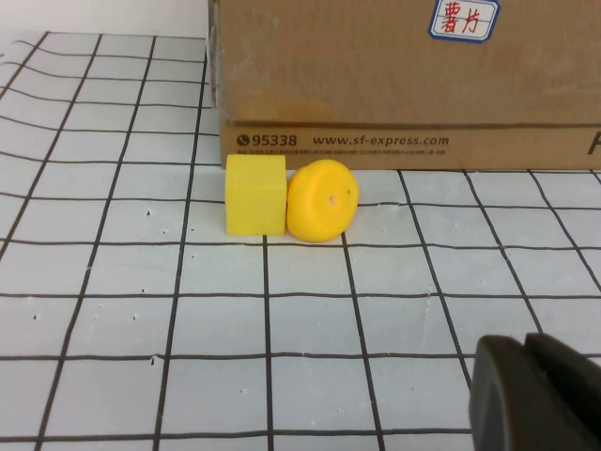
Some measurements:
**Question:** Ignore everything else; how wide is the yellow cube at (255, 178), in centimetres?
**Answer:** My estimate is 4 cm.

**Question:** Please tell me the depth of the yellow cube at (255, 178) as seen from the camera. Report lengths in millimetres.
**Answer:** Looks like 331 mm.

